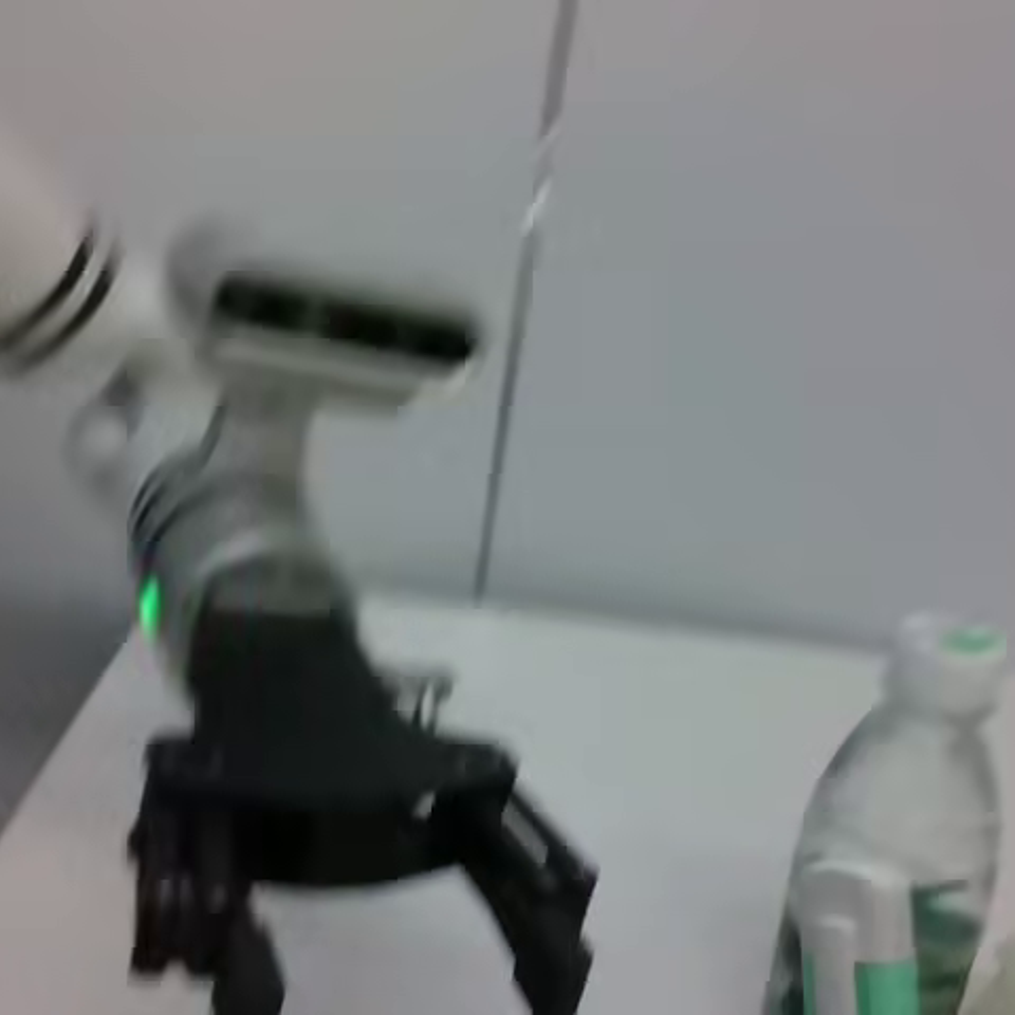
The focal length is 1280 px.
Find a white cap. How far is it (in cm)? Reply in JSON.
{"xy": [948, 660], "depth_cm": 36.3}
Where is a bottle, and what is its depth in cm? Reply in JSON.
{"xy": [906, 794], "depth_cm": 37.4}
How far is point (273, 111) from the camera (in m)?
0.73
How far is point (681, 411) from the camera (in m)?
0.79
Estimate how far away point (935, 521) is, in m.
0.81
